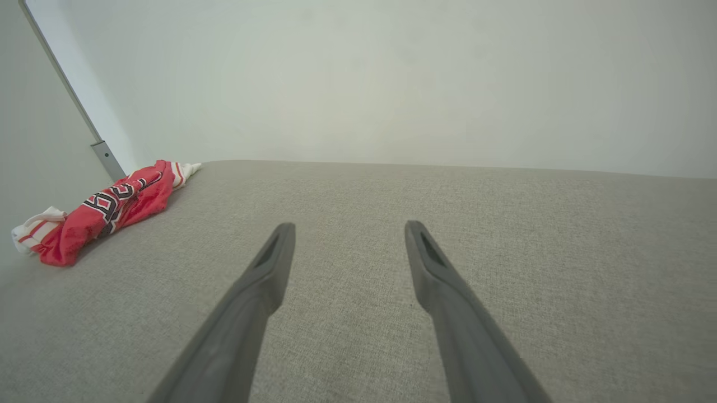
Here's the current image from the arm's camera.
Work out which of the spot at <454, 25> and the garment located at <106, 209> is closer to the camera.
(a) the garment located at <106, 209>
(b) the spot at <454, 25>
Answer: a
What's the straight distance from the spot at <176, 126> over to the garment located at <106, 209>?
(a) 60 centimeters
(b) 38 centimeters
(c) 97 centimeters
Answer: a
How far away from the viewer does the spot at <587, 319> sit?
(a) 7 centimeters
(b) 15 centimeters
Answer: b
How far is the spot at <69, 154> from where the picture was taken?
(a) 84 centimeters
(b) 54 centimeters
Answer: a
